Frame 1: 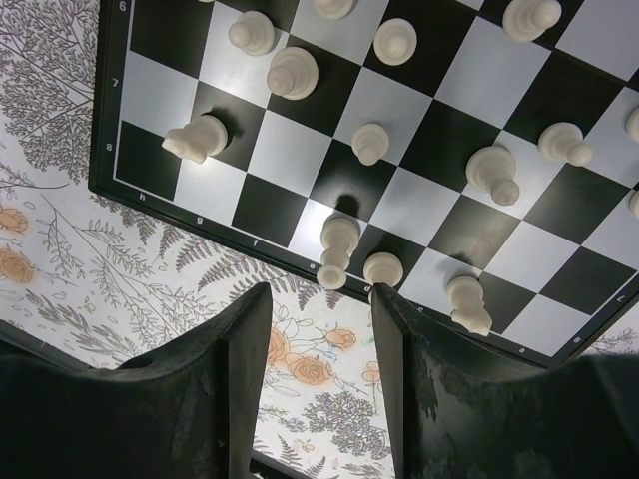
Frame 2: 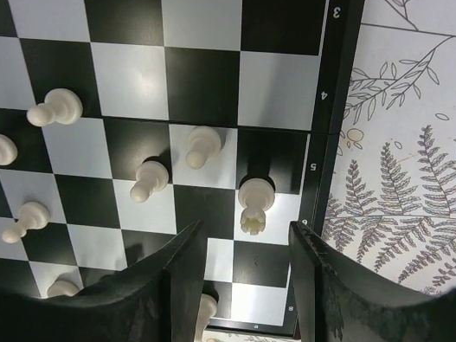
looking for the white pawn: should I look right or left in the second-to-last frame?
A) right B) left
A

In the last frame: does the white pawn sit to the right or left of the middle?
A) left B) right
A

